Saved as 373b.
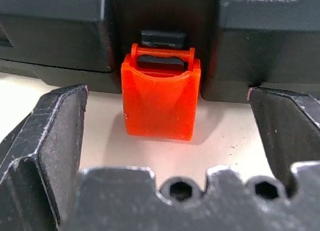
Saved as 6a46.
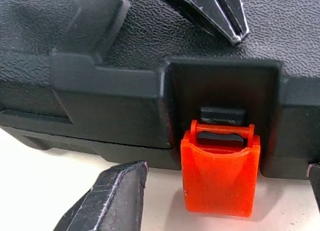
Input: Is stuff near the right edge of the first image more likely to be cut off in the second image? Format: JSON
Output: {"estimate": "yes"}
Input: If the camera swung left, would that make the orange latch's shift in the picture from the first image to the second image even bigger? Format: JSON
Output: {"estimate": "yes"}
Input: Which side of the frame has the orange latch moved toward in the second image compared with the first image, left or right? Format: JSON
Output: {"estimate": "right"}
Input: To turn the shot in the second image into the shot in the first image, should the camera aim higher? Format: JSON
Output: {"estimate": "no"}
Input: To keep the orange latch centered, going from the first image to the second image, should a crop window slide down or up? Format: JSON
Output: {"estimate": "down"}
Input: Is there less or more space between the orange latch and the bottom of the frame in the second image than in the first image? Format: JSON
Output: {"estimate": "less"}
